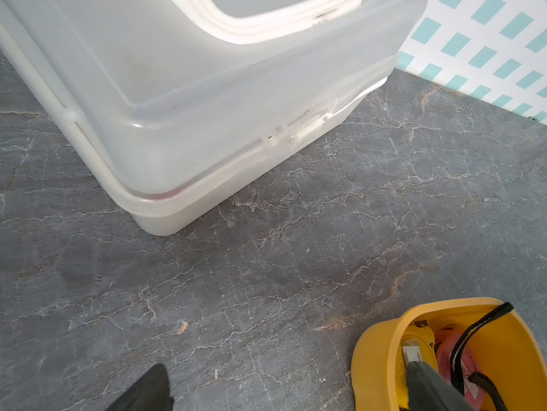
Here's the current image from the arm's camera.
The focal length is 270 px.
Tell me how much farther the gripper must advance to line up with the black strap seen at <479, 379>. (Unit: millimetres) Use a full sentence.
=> Depth-wise, along the approach, the black strap seen at <479, 379> lies in front of the fingers by 98 mm.
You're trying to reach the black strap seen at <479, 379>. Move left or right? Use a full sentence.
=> In this image, the black strap seen at <479, 379> sits on the gripper's right.
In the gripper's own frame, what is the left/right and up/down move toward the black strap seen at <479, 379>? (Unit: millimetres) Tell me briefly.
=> The gripper should go 175 mm right and 136 mm down.
